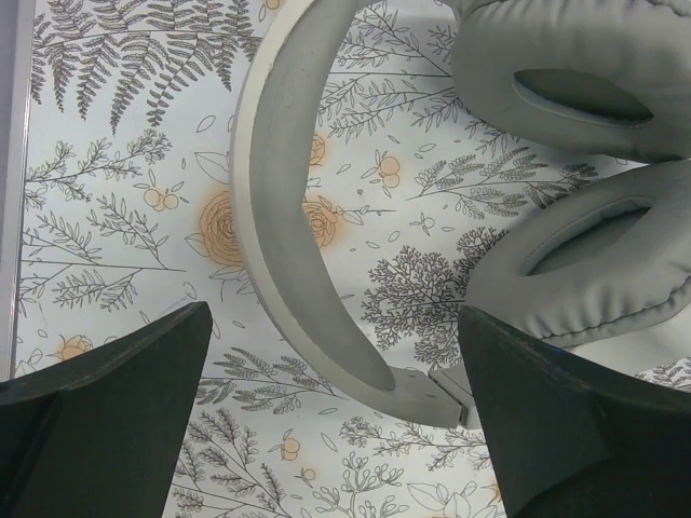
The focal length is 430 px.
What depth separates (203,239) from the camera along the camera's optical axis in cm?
23.2

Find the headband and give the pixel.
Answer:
(283, 216)

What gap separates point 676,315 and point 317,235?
0.156 meters

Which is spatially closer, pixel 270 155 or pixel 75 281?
pixel 270 155

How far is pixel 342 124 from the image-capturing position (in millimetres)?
224

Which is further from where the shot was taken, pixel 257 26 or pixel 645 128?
pixel 257 26

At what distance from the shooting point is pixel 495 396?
0.116m

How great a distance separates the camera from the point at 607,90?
0.163 m

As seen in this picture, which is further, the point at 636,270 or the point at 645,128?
the point at 645,128

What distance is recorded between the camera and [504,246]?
0.211 meters

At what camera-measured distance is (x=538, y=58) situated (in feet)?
0.490

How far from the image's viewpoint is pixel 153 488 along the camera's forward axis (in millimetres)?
106

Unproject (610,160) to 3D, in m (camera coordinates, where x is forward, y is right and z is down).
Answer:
(0.223, 0.146, -0.055)

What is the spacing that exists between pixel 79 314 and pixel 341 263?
151 millimetres

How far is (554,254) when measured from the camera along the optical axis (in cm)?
19.8

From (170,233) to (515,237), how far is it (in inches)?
7.18

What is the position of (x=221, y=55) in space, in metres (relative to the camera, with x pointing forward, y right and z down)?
(0.222, -0.061, -0.109)

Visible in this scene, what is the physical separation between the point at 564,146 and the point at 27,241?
290 millimetres
